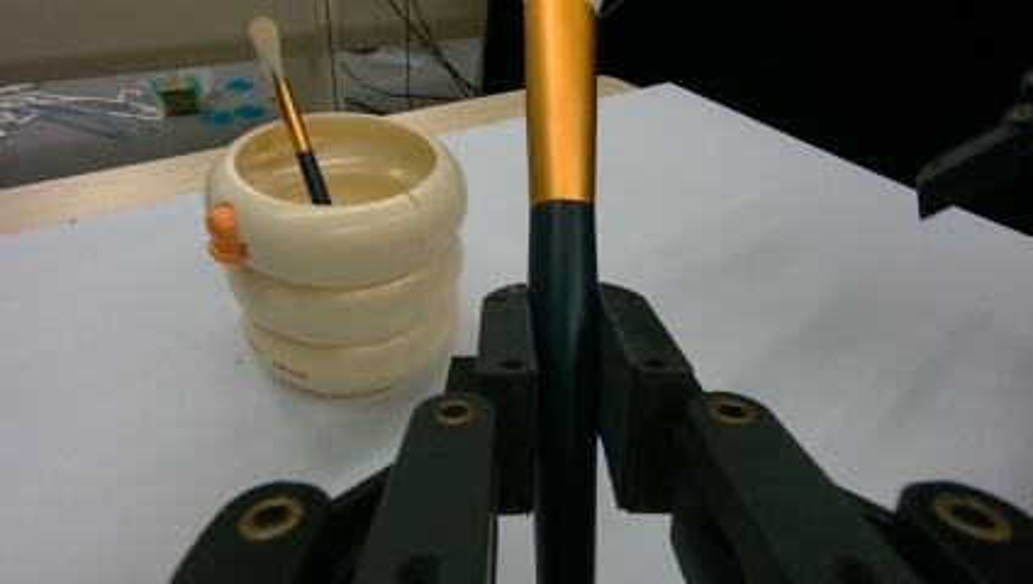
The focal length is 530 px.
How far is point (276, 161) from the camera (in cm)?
24.0
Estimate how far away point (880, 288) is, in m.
0.366
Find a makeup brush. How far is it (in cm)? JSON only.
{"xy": [264, 30], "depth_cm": 21.5}
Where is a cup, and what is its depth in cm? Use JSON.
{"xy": [342, 268], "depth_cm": 19.1}
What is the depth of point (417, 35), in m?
1.681
